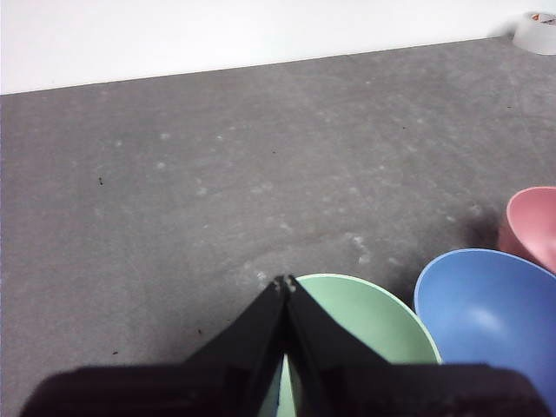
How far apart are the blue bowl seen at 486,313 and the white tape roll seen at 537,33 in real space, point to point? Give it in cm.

85.4 cm

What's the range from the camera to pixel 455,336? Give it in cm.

37.4 cm

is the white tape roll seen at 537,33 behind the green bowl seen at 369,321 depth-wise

yes

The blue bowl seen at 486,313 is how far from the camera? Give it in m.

0.390 m

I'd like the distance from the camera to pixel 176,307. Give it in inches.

15.3 in

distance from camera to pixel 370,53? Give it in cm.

88.7 cm

